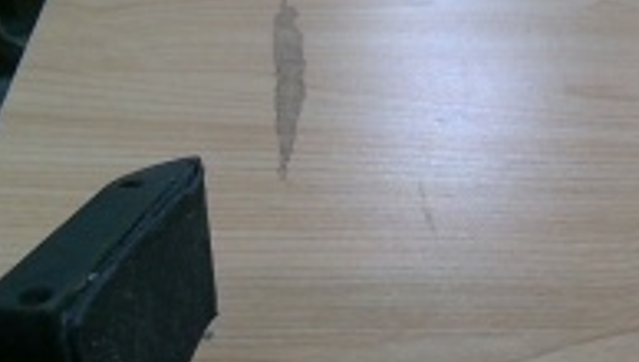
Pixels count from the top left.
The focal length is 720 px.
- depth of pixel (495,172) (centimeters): 19
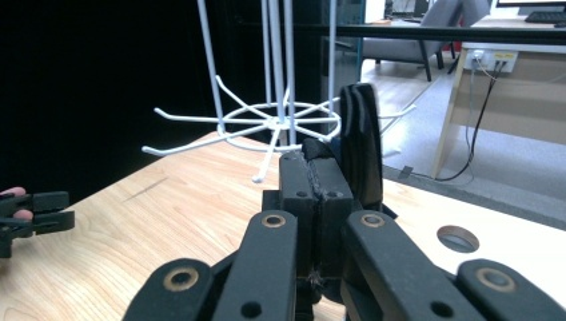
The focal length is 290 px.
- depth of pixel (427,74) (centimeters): 290
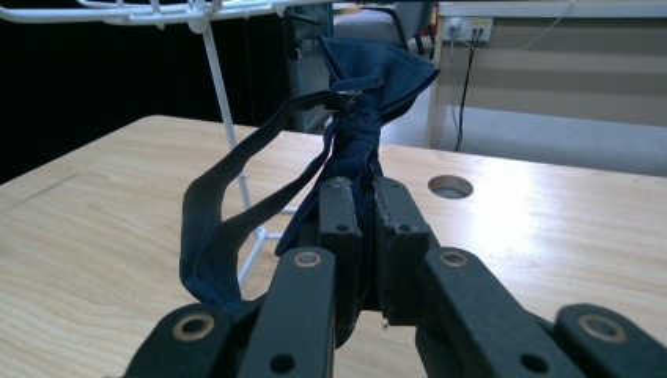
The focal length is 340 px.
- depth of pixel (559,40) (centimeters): 117
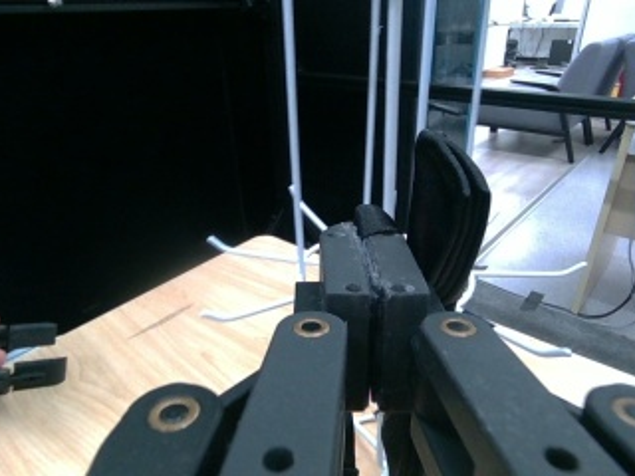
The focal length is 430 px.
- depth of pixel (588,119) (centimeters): 326
